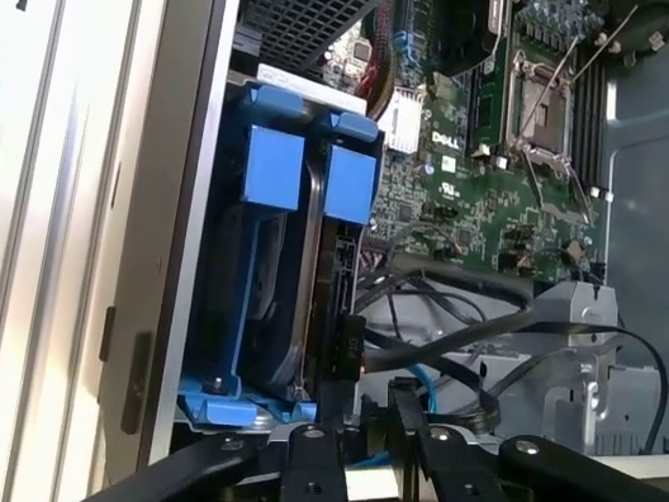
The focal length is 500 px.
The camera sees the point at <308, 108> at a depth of 180 millimeters.
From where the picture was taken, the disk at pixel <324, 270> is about 183 millimeters away.
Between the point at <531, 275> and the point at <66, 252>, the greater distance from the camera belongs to the point at <531, 275>.
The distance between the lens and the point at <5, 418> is 262 millimeters.
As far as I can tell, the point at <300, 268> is 183 millimeters from the camera.
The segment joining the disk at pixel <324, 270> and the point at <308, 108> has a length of 59 millimeters.
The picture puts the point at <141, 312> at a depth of 176 millimeters.
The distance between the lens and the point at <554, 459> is 101 millimeters.
